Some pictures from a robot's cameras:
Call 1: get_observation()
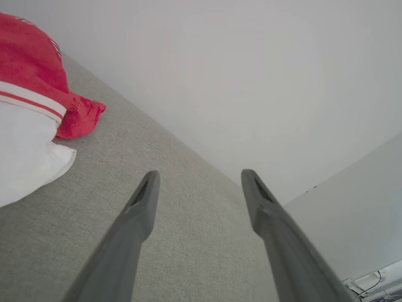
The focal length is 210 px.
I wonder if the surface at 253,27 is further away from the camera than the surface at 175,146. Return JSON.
{"result": true}
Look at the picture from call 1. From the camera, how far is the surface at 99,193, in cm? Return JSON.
{"result_cm": 22.6}
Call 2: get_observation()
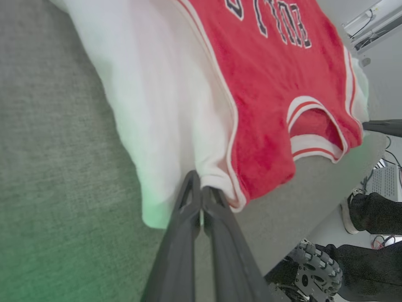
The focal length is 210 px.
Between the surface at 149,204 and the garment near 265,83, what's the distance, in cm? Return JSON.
{"result_cm": 12.7}
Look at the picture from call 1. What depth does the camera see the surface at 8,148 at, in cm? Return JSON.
{"result_cm": 16.2}
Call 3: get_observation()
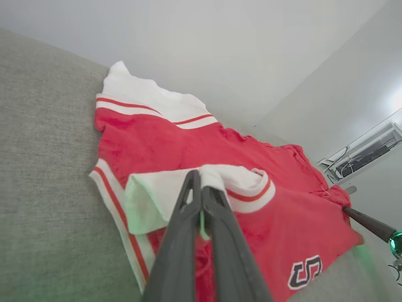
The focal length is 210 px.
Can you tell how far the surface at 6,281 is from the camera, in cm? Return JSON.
{"result_cm": 9.9}
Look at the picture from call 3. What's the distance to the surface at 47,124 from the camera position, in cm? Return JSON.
{"result_cm": 17.2}
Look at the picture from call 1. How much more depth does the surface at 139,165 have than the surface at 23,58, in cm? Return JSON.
{"result_cm": 11.9}
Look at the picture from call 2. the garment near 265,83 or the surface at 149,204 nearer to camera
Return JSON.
{"result": "surface at 149,204"}
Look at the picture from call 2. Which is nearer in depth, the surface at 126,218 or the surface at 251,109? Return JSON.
{"result": "surface at 126,218"}
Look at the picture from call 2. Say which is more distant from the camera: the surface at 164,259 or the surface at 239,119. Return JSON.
{"result": "surface at 239,119"}
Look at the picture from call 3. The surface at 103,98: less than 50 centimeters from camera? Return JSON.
{"result": true}
